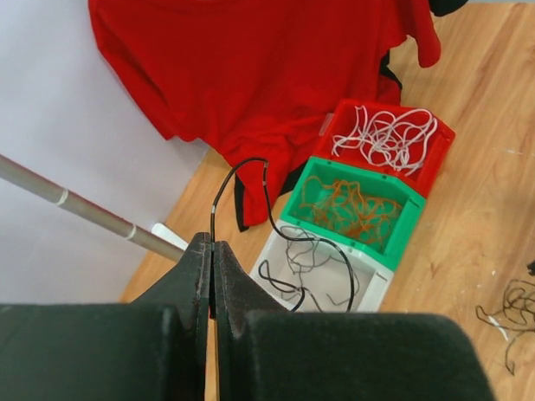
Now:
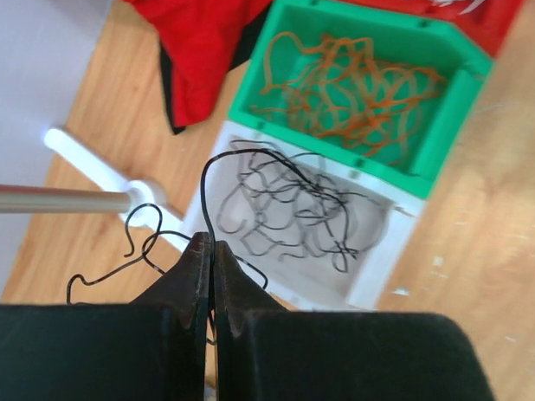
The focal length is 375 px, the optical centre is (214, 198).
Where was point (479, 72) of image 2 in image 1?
[416, 203]
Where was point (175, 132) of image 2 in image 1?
[241, 230]
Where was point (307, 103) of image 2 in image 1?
[326, 216]
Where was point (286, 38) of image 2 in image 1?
[314, 179]
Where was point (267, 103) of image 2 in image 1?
[302, 214]
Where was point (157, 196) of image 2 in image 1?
hidden
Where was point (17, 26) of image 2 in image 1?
[156, 160]
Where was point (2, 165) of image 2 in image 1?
[123, 241]
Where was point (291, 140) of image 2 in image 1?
[315, 231]
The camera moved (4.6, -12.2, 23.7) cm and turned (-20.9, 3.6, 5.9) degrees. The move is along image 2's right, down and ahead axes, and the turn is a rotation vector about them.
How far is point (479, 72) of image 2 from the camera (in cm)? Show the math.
In image 1: (416, 203)
Lens distortion: small
Without the rotation = (416, 203) rotated by (20.9, -3.6, -5.9) degrees = (392, 42)
Parallax in x = 392 - 479 = -87 px
Pixels from centre = 392 - 214 = 178 px
Depth = (focal length × move right - pixels from centre × move ahead) / parallax = (375 × 4.6 - 178 × 23.7) / (-87) = (1725 - 4218.6) / (-87) = -2493.6 / (-87) = 28.7 cm
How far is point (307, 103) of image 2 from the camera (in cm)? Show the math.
In image 1: (326, 216)
Lens distortion: small
Without the rotation = (326, 216) rotated by (20.9, -3.6, -5.9) degrees = (300, 65)
Parallax in y = 65 - 103 = -38 px
Pixels from centre = 65 - 198 = -133 px
Depth = (focal length × move down - pixels from centre × move ahead) / parallax = (375 × (-12.2) - (-133) × 23.7) / (-38) = (-4575 - (-3152.1)) / (-38) = -1422.9 / (-38) = 37.4 cm
